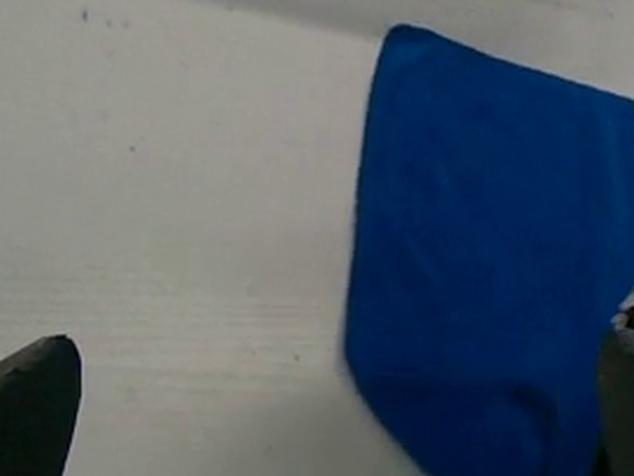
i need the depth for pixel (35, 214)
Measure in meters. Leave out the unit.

0.367

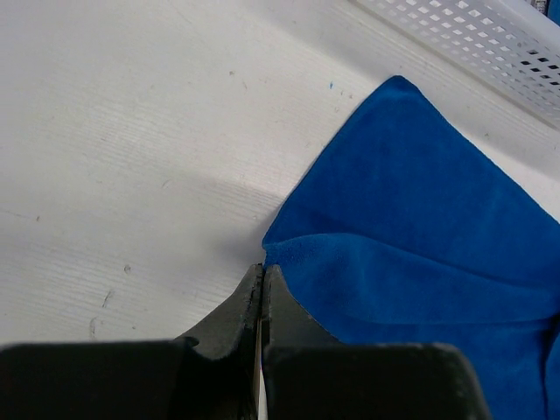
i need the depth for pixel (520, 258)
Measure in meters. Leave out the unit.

0.322

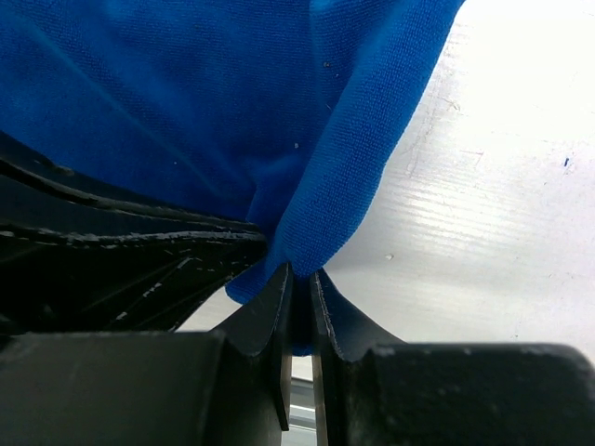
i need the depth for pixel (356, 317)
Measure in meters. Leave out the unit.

0.090

